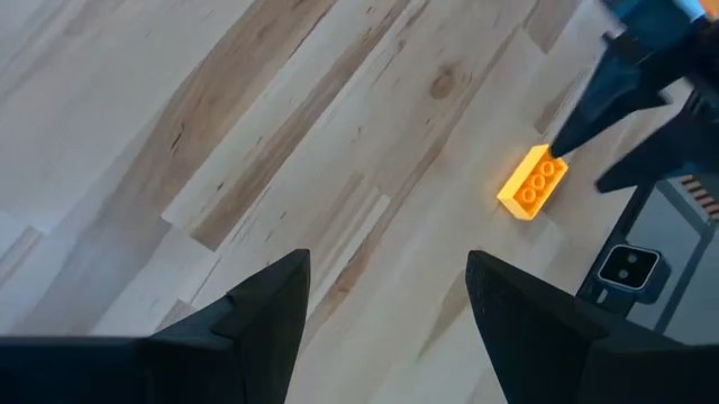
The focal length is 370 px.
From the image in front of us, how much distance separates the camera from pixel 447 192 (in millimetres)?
320

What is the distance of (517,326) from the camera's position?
81mm

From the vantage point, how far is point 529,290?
80mm

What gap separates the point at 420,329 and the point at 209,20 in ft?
0.962

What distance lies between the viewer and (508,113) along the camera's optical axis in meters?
0.337

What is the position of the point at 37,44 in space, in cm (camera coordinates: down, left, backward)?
(-9.9, 20.0, -22.2)

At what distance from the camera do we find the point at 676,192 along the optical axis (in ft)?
1.376

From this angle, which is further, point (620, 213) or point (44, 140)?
point (620, 213)

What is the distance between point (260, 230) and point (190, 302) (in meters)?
0.070

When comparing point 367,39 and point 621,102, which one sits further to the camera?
point 367,39

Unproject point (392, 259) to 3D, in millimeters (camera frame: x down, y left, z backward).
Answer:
(46, -26, -306)

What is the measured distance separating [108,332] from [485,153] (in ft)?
1.067

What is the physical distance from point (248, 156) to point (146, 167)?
0.221ft

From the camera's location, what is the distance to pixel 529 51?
342mm

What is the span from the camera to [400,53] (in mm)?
300

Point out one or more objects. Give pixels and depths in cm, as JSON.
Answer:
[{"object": "block", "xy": [534, 183], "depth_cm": 32.7}]

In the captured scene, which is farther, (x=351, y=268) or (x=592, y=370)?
(x=351, y=268)

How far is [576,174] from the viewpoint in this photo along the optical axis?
0.367 m
